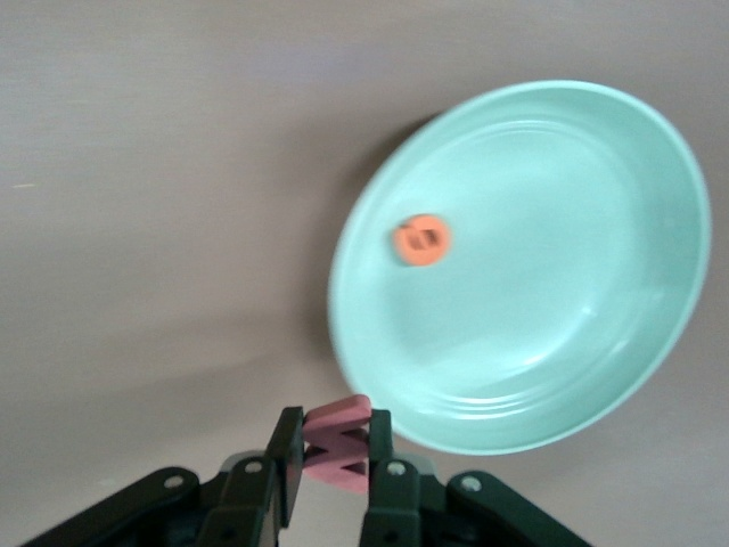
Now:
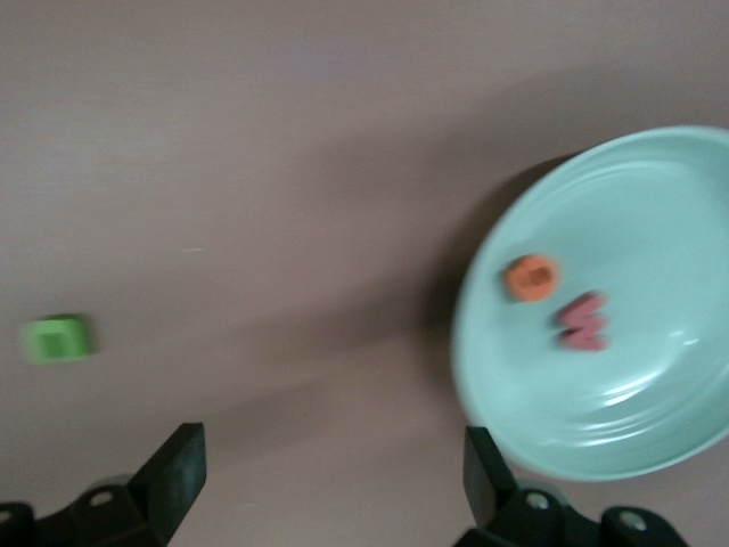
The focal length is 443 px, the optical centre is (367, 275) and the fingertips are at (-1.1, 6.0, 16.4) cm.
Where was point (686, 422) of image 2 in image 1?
[574, 398]
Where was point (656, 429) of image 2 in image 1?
[545, 405]
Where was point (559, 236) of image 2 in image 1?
[453, 196]
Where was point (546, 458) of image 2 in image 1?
[423, 432]
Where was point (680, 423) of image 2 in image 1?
[568, 399]
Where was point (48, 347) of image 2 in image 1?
out of view
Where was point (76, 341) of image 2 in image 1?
out of view
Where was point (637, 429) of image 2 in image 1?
[525, 405]
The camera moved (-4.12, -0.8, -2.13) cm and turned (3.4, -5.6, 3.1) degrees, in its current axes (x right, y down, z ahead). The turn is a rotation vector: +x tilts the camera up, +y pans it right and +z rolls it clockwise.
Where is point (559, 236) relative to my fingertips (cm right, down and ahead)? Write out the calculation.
In image 1: (453, 196)
Lens distortion: small
With the camera's turn undone = (453, 196) rotated by (-3.4, 5.6, -3.1) degrees = (494, 216)
Disparity in x = 494 - 559 = -65 px
Pixels from centre = 494 - 367 = 127 px
Depth = (focal length * move right - pixels from centre * move ahead) / disparity = (443 * (-4.12) - 127 * (-2.13)) / (-65) = (-1825.16 - (-270.51)) / (-65) = -1554.65 / (-65) = 23.9 cm
Right of the camera = (x - centre x) * depth / focal length = (559 - 367) * 23.9 / 443 = 10.4 cm
Down from the camera = (y - centre y) * depth / focal length = (236 - 275) * 23.9 / 443 = -2.1 cm
Offset = (right, down, depth) - fingertips = (10.4, -2.1, 23.9) - (-1.1, 6.0, 16.4) = (11.5, -8.1, 7.5) cm
Between the fingers? no
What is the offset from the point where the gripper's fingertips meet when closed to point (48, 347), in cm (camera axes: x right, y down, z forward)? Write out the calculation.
In image 1: out of view, so can't triangulate
Depth by eye: about 22.3 cm
Right of the camera: about -16.3 cm
Down from the camera: about 3.7 cm
Offset = (right, down, depth) - fingertips = (-16.3, 3.7, 22.3) - (-1.1, 6.0, 16.4) = (-15.2, -2.3, 5.9) cm
Between the fingers? no
